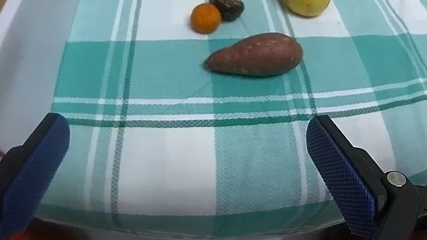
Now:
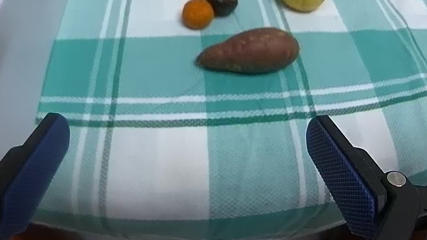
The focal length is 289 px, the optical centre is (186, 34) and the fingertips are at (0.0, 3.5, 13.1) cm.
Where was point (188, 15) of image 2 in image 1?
[196, 19]
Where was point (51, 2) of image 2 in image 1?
[62, 4]
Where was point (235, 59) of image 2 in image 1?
[242, 62]
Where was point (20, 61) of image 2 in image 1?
[35, 64]
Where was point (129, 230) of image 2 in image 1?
[138, 226]
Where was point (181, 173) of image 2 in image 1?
[189, 171]
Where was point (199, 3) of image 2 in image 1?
[207, 8]
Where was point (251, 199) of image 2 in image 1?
[256, 196]
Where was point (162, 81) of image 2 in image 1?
[171, 84]
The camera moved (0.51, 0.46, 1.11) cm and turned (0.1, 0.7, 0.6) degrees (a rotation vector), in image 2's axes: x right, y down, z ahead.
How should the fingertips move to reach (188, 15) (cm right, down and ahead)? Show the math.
Same point in image 1: (196, 19)
Lens distortion: small
With the camera's turn undone = (196, 19) rotated by (-0.1, -0.7, -0.6) degrees = (192, 19)
Parallax in x = 192 - 188 = 4 px, too small to triangulate
Depth ~ 28.7 cm
Right of the camera = (x - centre x) * depth / focal length = (188 - 186) * 28.7 / 289 = 0.2 cm
Down from the camera = (y - centre y) * depth / focal length = (15 - 34) * 28.7 / 289 = -1.9 cm
From the fingertips = (right, down, depth) - fingertips = (0.2, -1.9, 28.7) - (0.0, 3.5, 13.1) = (0.2, -5.4, 15.6) cm
Between the fingers? no
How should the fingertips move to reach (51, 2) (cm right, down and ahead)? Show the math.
Same point in image 1: (62, 4)
Lens distortion: too large to triangulate
Depth ~ 28.1 cm
Right of the camera ~ -14.3 cm
Down from the camera ~ -3.4 cm
From the fingertips = (right, down, depth) - fingertips = (-14.3, -3.4, 28.1) - (0.0, 3.5, 13.1) = (-14.3, -6.9, 15.0) cm
Between the fingers? no
